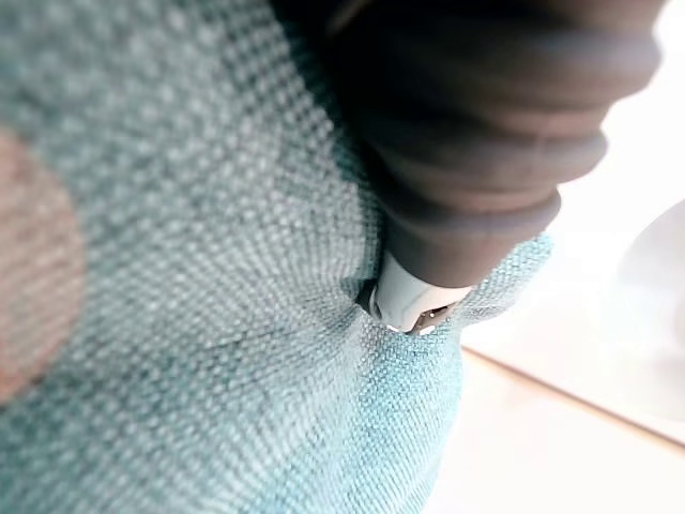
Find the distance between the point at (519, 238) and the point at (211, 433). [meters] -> About 0.08 meters, straight-line.
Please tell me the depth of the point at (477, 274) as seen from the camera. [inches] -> It's roughly 3 inches from the lens.
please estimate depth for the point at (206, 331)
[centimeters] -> Approximately 7 centimeters.
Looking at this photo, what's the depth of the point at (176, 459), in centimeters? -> That's 7 centimeters.
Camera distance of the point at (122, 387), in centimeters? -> Roughly 6 centimeters.
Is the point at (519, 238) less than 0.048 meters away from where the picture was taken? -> no
